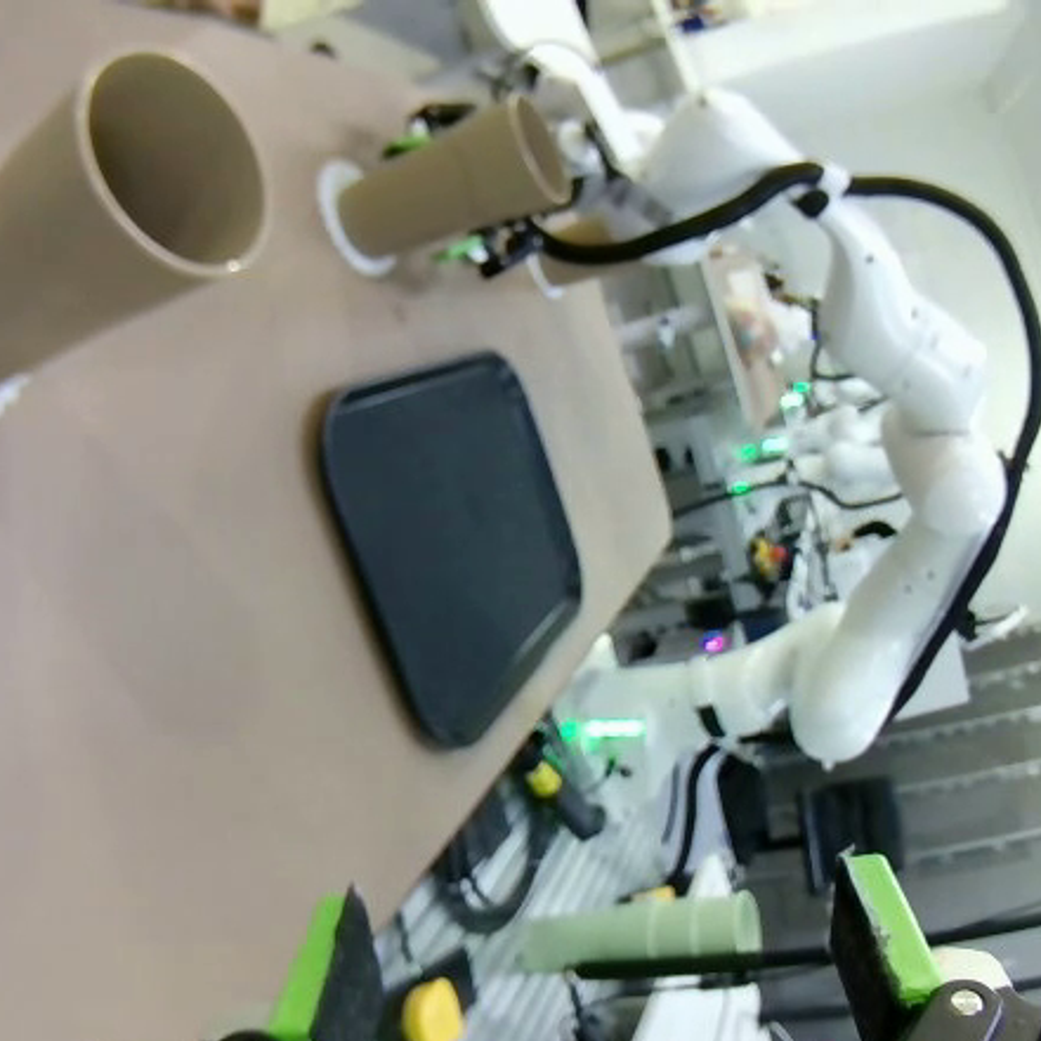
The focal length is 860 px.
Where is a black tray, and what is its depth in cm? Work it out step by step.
Position in the image: (435, 466)
Edge pixels: (404, 376), (511, 698)
Span in the image = sqrt((511 - 404)**2 + (698 - 376)**2) = 339 px
Real span ~ 26.0 cm
Distance = focal length * real span / span in the image = 860 * 26.0 / 339 = 66.0 cm
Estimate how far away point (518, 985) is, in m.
0.870
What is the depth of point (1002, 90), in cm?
372.0
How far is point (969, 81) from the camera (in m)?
3.716
